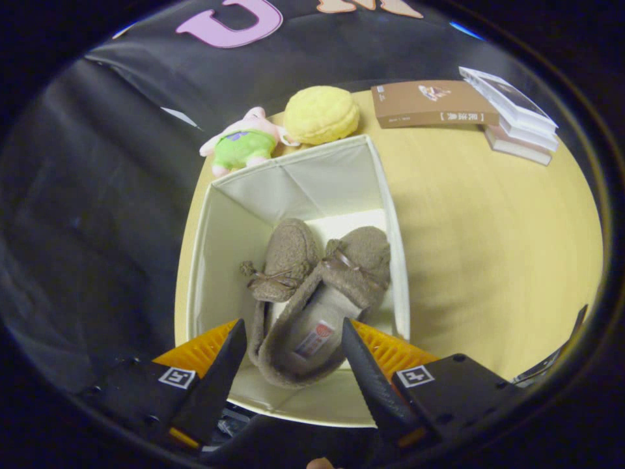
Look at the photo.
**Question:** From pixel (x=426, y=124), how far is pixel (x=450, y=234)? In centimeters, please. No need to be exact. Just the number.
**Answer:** 29

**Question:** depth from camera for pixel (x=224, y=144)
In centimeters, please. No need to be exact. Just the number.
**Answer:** 41

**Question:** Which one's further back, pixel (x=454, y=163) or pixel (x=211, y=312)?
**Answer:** pixel (x=454, y=163)

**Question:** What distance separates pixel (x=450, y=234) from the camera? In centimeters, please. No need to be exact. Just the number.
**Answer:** 27

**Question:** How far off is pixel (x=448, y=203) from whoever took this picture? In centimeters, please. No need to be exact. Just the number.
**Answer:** 29

